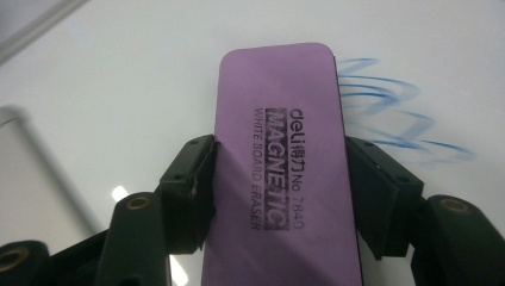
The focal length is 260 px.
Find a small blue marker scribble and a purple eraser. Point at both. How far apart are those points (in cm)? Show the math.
Small blue marker scribble: pixel (379, 122), depth ~ 12.7 cm
Purple eraser: pixel (281, 242), depth ~ 7.5 cm
Gap across the image ~ 6.7 cm
Depth gap = 12.7 - 7.5 = 5.2 cm
Distance = sqrt(gap across the image**2 + depth gap**2) = sqrt(6.7**2 + 5.2**2) = 8.5 cm
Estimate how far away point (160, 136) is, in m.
0.143
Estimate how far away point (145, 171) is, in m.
0.136
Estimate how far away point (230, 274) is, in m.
0.074
